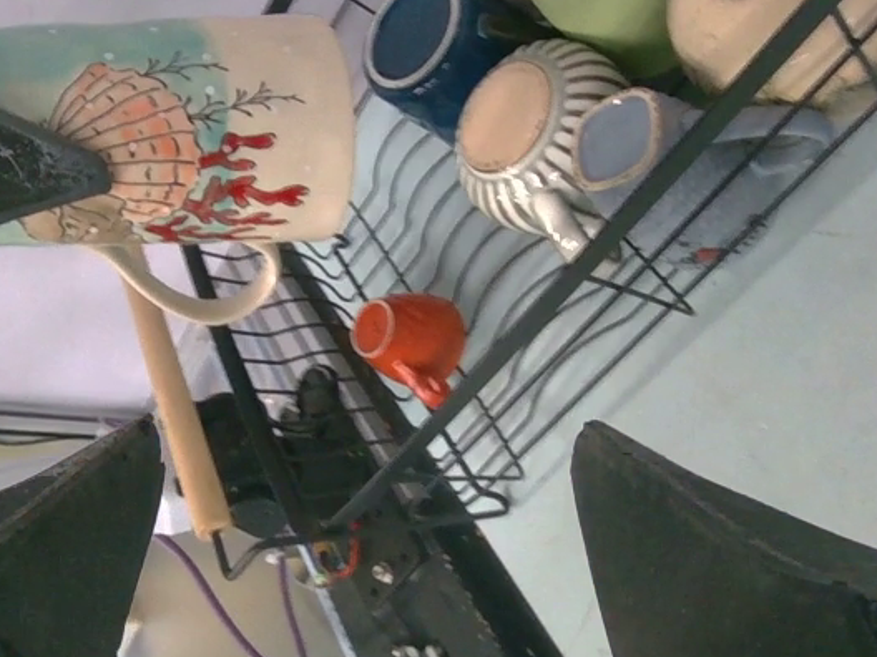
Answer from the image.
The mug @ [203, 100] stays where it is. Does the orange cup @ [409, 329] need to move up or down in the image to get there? up
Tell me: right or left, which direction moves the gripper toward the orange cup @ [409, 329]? right
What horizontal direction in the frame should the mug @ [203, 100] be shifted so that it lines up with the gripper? right
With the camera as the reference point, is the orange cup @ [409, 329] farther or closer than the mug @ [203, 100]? farther
